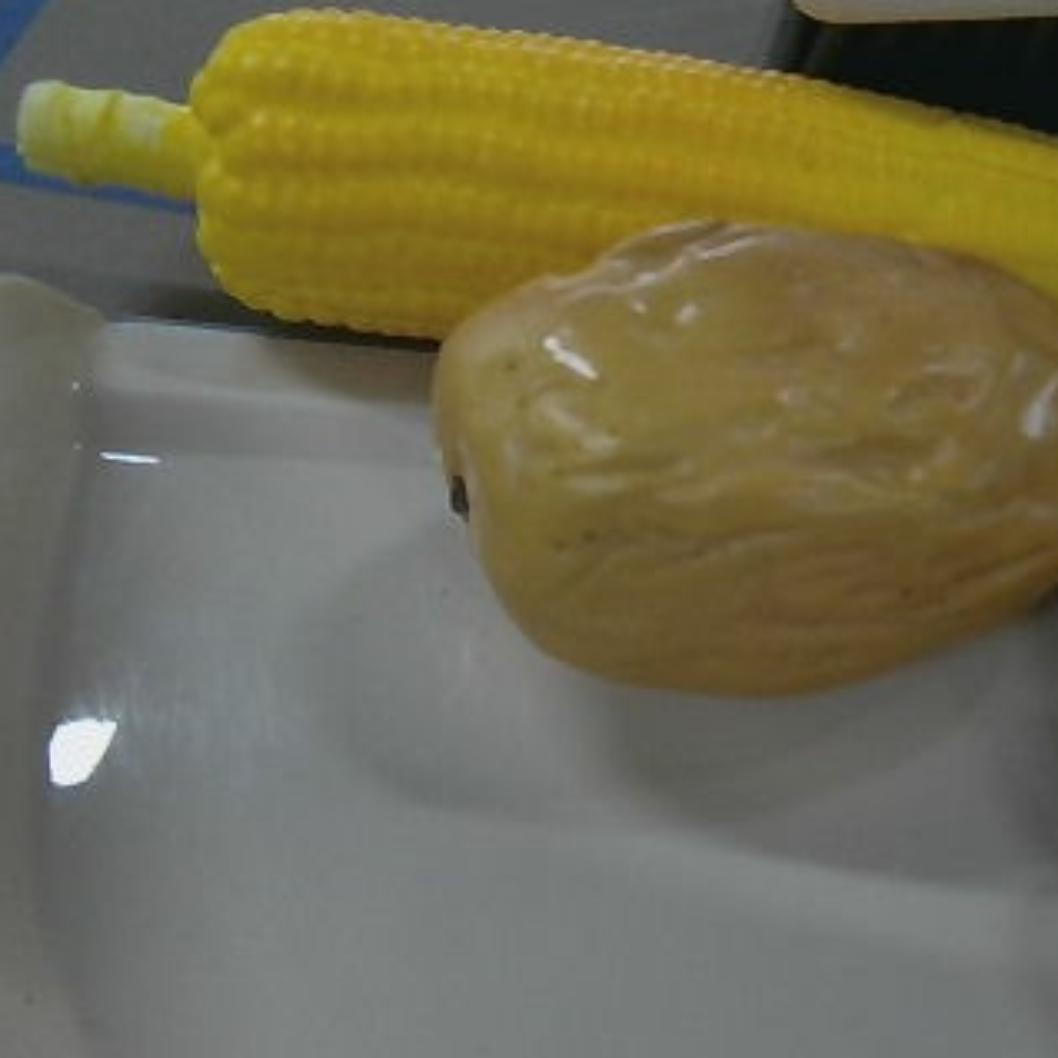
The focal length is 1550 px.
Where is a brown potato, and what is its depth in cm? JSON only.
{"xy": [753, 457], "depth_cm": 18.7}
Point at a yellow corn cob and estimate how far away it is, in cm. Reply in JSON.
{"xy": [384, 171], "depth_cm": 22.5}
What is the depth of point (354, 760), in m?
0.216
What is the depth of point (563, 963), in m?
0.201
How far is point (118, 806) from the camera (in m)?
0.209
